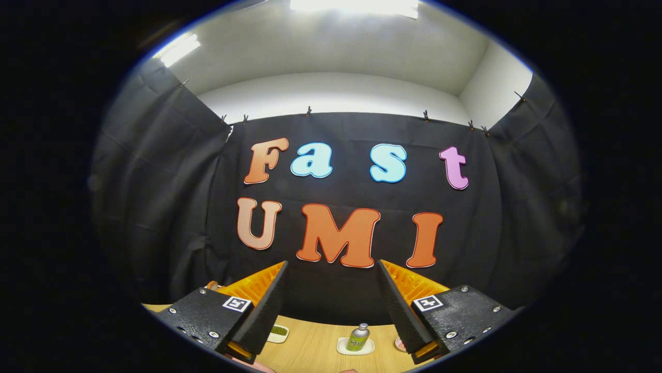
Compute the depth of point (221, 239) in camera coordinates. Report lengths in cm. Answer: about 80.6 cm
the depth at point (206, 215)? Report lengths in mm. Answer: about 839 mm
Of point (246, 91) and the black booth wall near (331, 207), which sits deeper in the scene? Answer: point (246, 91)
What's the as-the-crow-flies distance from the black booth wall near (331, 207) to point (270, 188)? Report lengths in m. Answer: about 0.351 m
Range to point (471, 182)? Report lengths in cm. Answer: about 72.1 cm
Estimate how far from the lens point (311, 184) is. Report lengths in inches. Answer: about 32.8 in
